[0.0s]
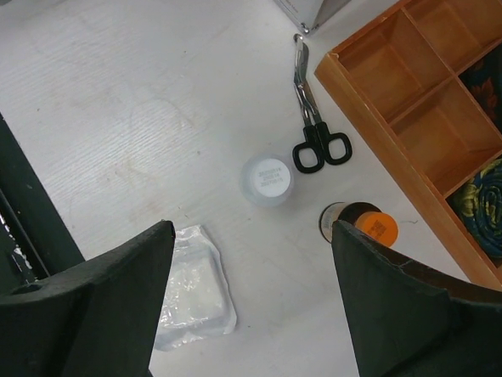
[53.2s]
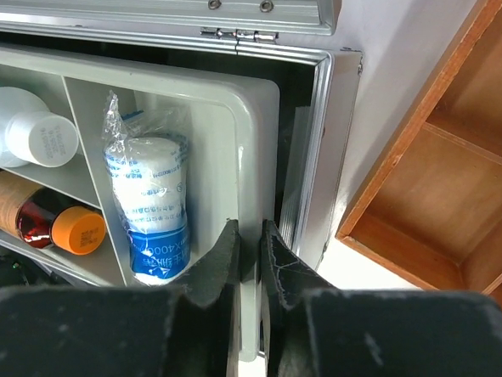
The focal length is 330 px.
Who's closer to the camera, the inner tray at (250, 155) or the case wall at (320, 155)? The inner tray.
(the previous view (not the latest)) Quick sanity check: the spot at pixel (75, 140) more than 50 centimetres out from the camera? No.
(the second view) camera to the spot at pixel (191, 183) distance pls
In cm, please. 18 centimetres.
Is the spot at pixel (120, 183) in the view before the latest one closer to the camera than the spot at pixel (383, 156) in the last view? No.
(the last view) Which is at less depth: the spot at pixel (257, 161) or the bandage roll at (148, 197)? The spot at pixel (257, 161).
